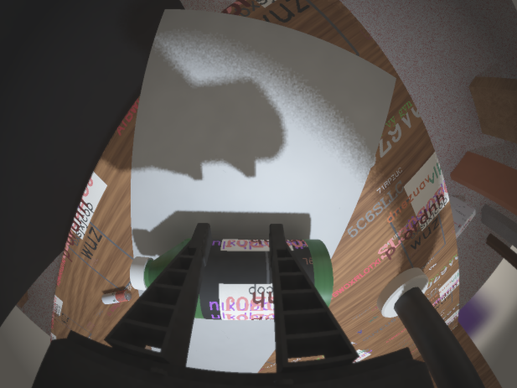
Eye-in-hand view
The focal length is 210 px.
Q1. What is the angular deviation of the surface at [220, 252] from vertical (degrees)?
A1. 10 degrees

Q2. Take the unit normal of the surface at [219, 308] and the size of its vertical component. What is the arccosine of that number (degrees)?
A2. 4 degrees

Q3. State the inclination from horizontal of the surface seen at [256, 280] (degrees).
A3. 44 degrees

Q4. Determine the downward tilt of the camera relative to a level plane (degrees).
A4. 69 degrees

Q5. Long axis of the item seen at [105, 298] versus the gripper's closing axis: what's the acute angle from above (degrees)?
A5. 21 degrees

